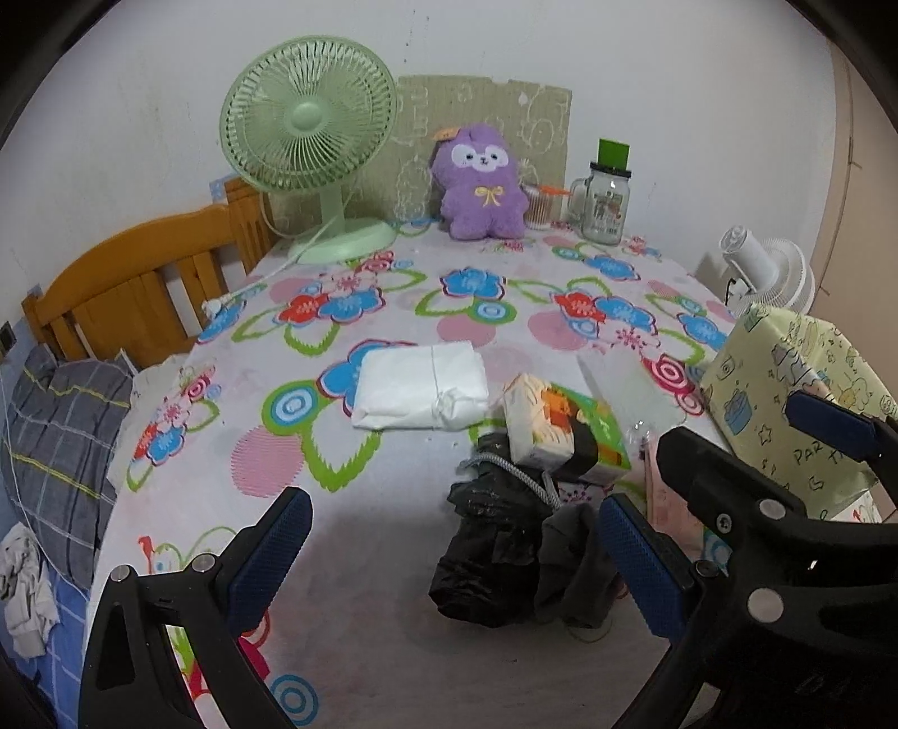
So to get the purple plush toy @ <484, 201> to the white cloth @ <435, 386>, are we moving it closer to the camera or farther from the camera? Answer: closer
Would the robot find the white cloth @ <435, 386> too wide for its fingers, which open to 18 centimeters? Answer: no
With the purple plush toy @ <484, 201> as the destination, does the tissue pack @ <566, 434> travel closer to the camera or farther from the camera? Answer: farther
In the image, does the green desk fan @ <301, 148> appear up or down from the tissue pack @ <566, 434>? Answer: up
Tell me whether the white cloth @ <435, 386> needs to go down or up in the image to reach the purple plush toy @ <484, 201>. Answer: up
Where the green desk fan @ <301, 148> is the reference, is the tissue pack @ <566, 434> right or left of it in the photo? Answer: right
